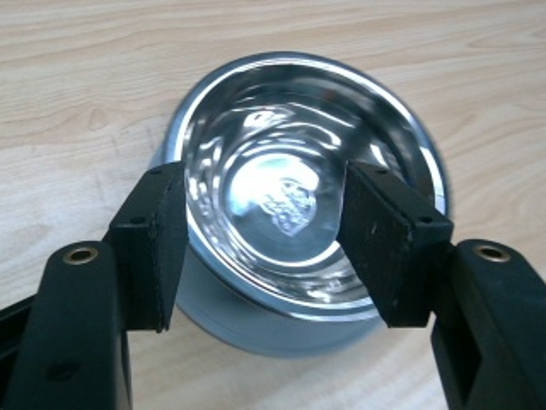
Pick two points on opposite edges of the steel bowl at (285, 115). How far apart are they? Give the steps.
True size ≈ 15.3 cm
Edges: (203, 325), (367, 77)
Apparent size = √((367 − 203)² + (325 − 77)²) = 297 px
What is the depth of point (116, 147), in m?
0.213
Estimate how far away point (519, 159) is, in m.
0.269
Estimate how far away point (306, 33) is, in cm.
28.1
